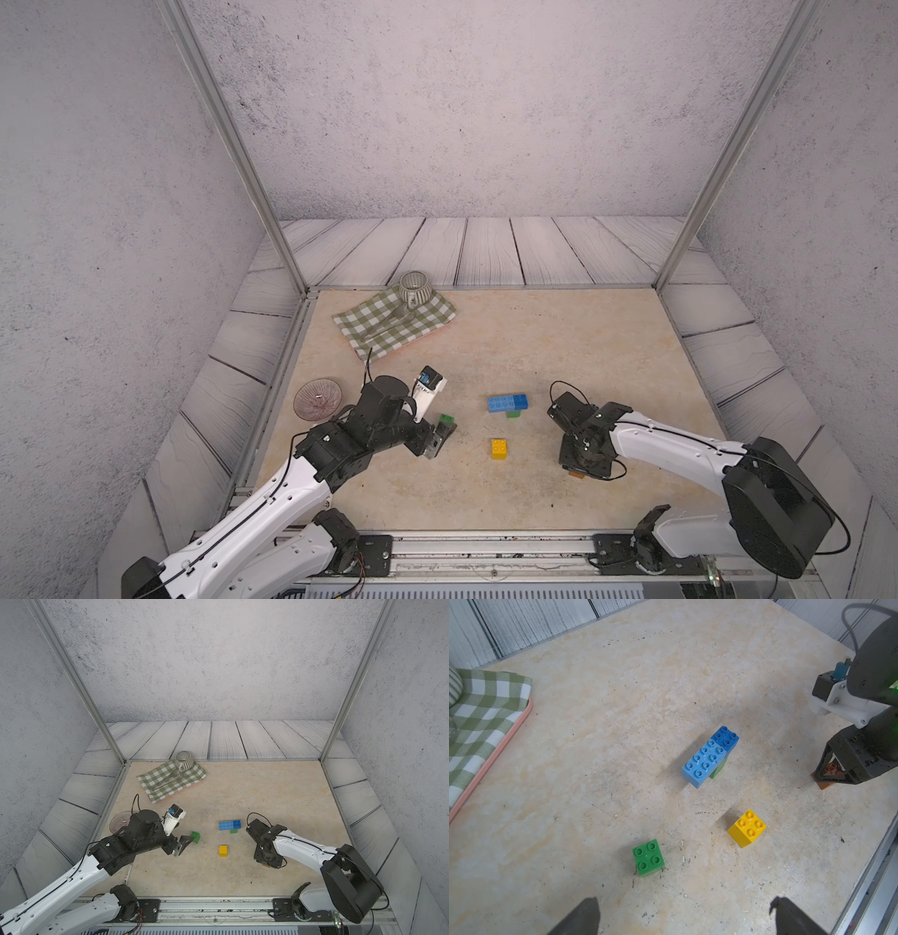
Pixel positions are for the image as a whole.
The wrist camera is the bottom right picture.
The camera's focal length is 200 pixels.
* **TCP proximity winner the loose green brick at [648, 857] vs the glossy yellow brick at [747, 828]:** the loose green brick
